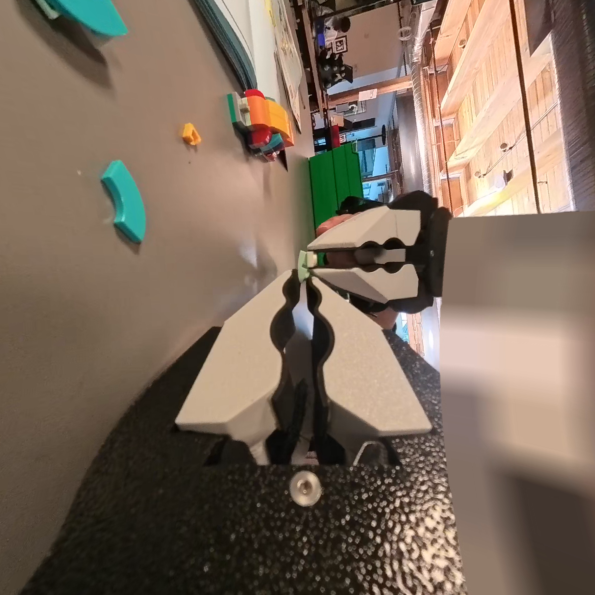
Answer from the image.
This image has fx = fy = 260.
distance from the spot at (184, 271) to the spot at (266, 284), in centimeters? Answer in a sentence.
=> A straight line from the spot at (184, 271) to the spot at (266, 284) would be 9.9 centimeters long.
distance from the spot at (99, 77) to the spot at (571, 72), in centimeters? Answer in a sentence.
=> A straight line from the spot at (99, 77) to the spot at (571, 72) would be 326.9 centimeters long.
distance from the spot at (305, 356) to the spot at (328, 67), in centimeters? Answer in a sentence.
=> A straight line from the spot at (305, 356) to the spot at (328, 67) would be 362.6 centimeters long.
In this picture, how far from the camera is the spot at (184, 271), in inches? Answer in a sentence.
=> The camera is separated from the spot at (184, 271) by 4.1 inches.
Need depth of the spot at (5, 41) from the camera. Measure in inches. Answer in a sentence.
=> The range from the camera to the spot at (5, 41) is 2.2 inches.
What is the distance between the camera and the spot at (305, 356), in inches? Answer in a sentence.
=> The estimated depth of the spot at (305, 356) from the camera is 12.2 inches.
